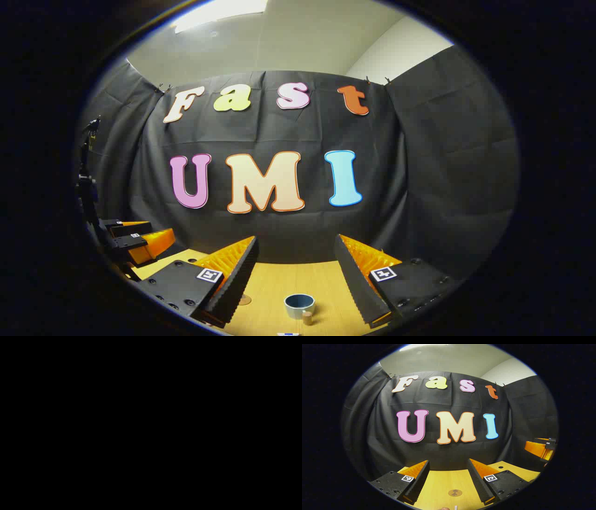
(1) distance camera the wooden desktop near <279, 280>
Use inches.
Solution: ~19.8 inches
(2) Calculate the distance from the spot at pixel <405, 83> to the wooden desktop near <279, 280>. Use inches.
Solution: ~61.0 inches
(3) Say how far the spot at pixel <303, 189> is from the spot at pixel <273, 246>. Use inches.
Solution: ~13.9 inches
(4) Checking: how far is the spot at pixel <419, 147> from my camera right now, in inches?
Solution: ~26.4 inches
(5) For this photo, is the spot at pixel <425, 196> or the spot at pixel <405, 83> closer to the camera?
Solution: The spot at pixel <425, 196>
